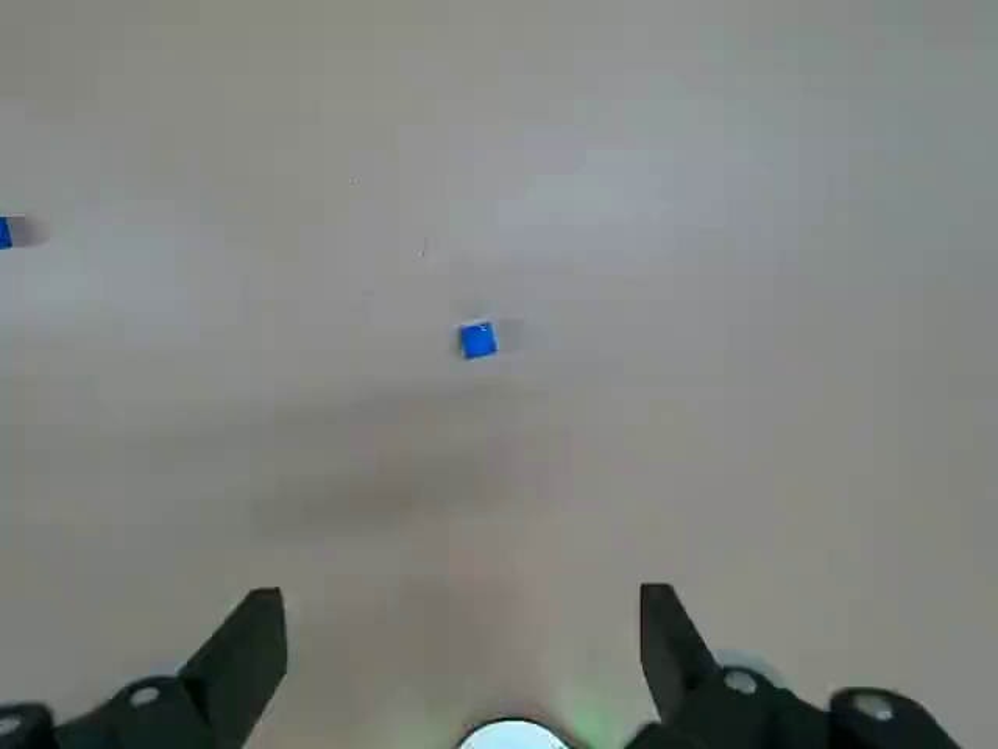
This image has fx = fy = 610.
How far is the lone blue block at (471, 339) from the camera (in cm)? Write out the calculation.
Physical span: about 4.0 cm
Edges: (459, 342), (496, 336)
Span in the image = sqrt((496 - 459)^2 + (342 - 336)^2) = 37 px
Distance from the camera = focal length * physical span / span in the image = 610 * 4.0 / 37 = 65.9 cm
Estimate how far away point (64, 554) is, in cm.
68.9
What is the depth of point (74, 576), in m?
0.694
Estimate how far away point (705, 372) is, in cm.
65.7
